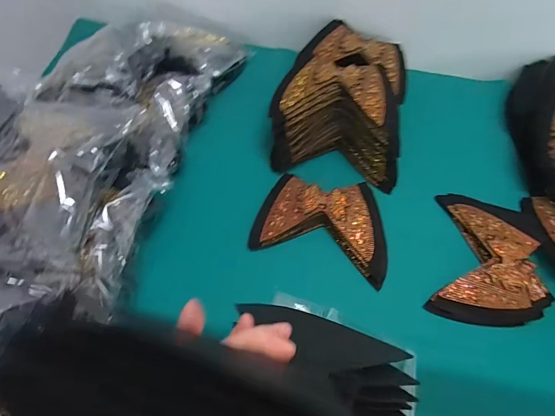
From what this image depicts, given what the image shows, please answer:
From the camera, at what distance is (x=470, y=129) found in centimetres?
72.2

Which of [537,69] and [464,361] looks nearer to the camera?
[464,361]

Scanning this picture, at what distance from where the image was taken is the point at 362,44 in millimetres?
714

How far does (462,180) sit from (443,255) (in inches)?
6.49

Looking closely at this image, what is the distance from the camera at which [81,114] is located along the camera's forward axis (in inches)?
20.15

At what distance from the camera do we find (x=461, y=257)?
0.628 meters

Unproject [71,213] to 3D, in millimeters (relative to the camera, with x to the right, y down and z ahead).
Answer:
(-244, 7, 436)

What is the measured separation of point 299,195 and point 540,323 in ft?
1.354

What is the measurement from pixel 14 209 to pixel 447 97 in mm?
740

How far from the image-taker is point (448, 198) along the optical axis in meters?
0.645

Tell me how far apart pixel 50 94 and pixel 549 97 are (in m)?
0.866

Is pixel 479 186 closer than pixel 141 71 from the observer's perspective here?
No

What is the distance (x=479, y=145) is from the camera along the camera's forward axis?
71.3cm

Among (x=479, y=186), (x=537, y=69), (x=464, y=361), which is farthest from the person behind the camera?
(x=537, y=69)

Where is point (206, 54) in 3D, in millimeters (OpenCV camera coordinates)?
(-134, -291, 694)

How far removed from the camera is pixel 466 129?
72.3 cm

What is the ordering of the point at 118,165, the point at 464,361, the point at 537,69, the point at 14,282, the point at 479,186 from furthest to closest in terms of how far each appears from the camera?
1. the point at 537,69
2. the point at 479,186
3. the point at 464,361
4. the point at 118,165
5. the point at 14,282

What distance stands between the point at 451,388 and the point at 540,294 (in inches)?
7.88

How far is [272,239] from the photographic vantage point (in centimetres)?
58.9

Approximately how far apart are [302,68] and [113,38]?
1.055 feet

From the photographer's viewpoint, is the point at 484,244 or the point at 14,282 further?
the point at 484,244

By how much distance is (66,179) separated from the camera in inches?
17.61

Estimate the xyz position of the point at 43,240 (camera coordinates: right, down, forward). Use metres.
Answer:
(-0.265, 0.037, 0.416)
